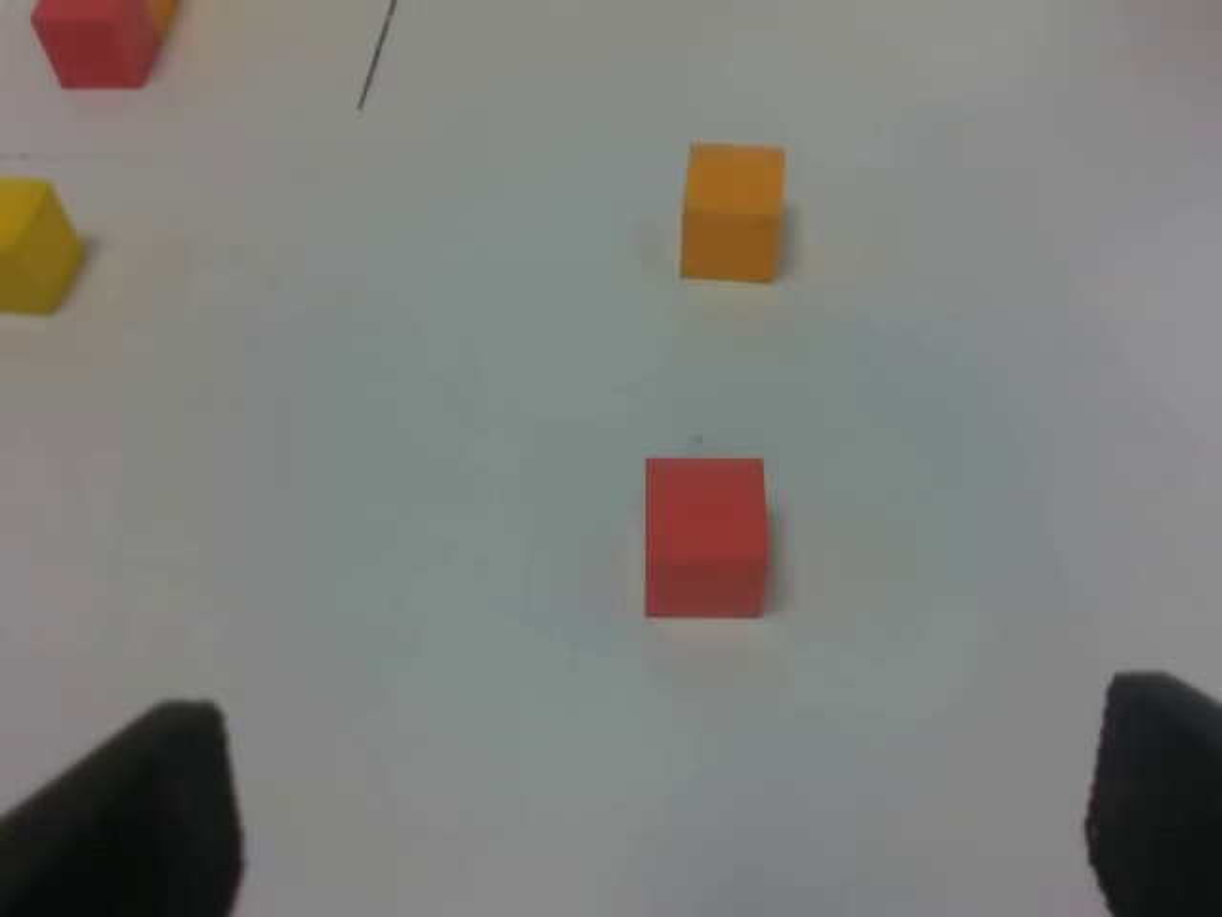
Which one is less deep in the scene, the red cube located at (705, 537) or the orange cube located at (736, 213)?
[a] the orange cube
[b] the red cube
[b]
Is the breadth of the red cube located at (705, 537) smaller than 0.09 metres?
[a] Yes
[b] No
[a]
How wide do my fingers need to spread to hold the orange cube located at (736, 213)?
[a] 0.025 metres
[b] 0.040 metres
[b]
